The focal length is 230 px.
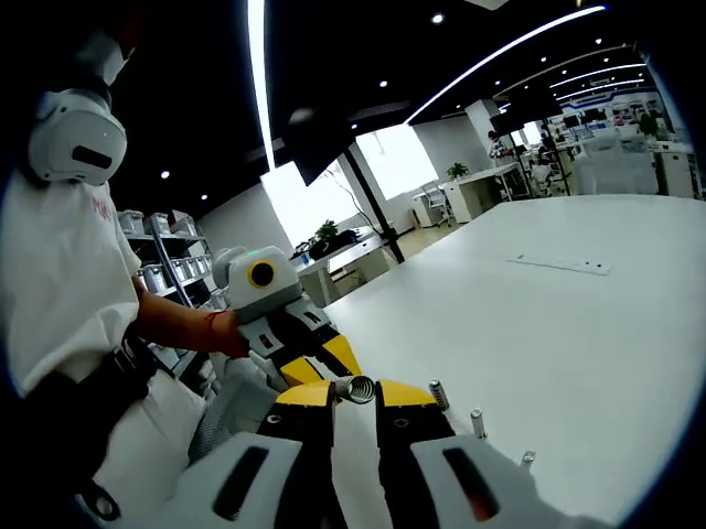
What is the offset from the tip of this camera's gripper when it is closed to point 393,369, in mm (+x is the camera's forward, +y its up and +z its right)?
(258, -107, 61)

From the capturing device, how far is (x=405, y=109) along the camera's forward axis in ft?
13.514

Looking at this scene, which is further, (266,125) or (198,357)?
(266,125)

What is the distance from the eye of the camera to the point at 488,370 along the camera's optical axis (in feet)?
0.900

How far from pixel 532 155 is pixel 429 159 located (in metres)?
2.579

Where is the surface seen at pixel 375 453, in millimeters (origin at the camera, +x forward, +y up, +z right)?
(236, -231, 25)

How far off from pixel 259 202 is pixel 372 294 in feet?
14.326

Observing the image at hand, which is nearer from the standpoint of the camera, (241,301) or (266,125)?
(241,301)

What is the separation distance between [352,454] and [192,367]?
2.080m

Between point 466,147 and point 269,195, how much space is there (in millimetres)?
5063

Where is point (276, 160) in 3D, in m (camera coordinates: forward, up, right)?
(4.138, 2.308, -1.620)

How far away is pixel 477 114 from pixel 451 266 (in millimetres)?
5868

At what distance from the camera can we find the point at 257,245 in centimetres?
440.7

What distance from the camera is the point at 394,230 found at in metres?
1.101

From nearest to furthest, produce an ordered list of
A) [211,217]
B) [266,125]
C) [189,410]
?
[189,410] < [266,125] < [211,217]

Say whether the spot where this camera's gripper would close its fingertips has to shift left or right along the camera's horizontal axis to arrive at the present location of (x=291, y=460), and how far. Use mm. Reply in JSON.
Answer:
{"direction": "left", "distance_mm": 21}

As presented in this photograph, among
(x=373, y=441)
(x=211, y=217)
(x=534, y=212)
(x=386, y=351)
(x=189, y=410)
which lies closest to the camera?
(x=189, y=410)

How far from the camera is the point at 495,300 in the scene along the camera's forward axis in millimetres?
409

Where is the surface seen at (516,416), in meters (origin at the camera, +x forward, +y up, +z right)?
(0.185, -0.165, 0.186)

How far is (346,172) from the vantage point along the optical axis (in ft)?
14.863

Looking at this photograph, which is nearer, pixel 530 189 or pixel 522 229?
pixel 522 229

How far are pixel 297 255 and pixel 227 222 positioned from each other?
2478 mm

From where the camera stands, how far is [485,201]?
3597mm

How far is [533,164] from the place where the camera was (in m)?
2.906

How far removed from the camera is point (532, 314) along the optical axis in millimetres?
313

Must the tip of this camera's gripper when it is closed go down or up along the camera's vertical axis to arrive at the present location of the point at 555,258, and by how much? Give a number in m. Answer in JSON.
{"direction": "up", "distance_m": 0.098}

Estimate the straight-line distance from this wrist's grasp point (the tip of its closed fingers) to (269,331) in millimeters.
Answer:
117
